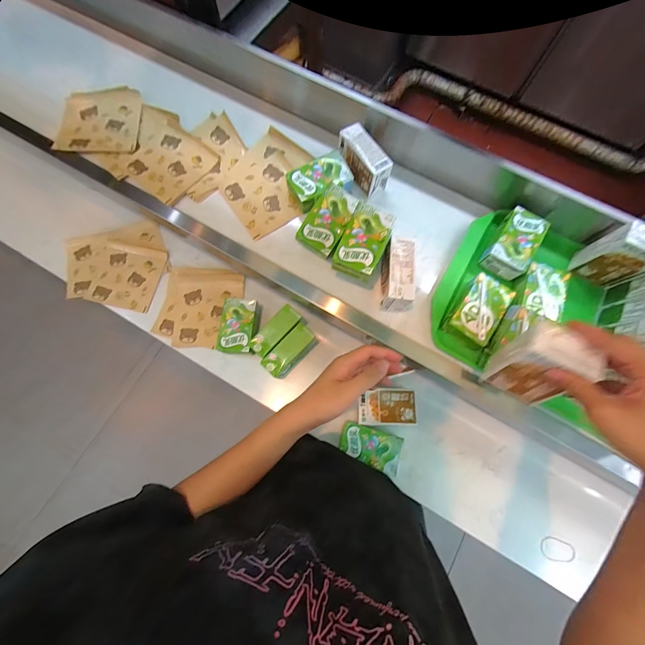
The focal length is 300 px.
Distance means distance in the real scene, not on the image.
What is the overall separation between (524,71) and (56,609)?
6.732 feet

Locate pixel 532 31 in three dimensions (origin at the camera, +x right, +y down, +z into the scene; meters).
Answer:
(0.903, -1.253, 1.276)

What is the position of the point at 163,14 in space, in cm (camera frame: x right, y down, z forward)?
(-33.2, -64.4, 62.0)

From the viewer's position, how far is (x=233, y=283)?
646 millimetres

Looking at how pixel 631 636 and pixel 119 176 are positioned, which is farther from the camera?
pixel 119 176

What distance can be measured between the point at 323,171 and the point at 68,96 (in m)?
0.60

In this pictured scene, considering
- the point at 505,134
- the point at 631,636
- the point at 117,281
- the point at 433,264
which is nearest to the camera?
the point at 631,636

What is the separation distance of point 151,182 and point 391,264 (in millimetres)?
484

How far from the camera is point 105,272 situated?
2.209ft

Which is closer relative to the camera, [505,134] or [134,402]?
[134,402]

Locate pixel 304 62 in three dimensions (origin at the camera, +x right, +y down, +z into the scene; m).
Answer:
(-0.054, -0.800, 0.911)

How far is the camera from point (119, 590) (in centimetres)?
18.4

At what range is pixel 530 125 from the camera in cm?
145.3

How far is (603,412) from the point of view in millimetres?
258

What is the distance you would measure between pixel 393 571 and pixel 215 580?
0.15 m

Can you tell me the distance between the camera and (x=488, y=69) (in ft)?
4.85

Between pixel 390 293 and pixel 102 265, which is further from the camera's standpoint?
pixel 102 265

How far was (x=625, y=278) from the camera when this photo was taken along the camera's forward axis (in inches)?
18.80

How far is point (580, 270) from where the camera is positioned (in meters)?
0.51

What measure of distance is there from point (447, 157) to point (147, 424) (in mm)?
1720

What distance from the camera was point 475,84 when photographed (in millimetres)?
1467

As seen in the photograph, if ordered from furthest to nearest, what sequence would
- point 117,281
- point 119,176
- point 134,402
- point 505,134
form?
point 505,134 > point 134,402 > point 117,281 > point 119,176

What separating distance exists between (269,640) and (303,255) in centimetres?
47.8
